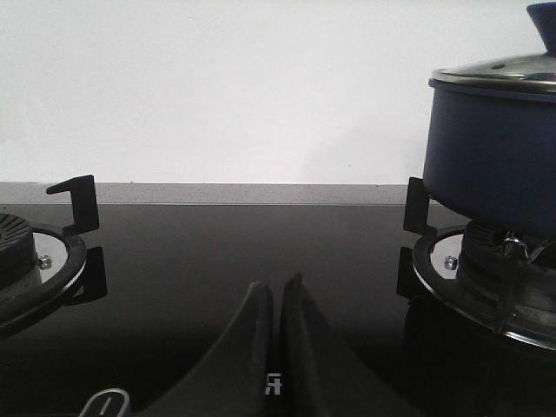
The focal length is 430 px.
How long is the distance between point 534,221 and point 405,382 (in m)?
0.12

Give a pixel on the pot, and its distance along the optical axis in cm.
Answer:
(491, 160), 26.6 cm

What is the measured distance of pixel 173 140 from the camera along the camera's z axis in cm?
55.3

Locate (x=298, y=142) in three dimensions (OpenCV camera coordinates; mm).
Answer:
(26, -64, 561)

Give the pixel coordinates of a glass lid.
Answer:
[499, 71]

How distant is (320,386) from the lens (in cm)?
6.6

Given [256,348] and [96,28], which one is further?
[96,28]

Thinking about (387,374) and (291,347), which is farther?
(387,374)

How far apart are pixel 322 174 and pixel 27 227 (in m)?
0.36

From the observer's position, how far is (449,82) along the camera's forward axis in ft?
0.92

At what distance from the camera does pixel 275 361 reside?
0.486ft

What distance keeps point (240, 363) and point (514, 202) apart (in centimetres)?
24.1

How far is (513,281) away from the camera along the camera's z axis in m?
0.27

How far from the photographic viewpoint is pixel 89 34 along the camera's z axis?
20.00 inches

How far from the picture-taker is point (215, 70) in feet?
1.73

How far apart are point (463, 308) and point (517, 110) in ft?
0.42

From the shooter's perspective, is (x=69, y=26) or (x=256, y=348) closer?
(x=256, y=348)

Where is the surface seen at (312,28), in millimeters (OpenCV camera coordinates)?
(41, -196, 519)

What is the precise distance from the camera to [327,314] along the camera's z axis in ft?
0.96
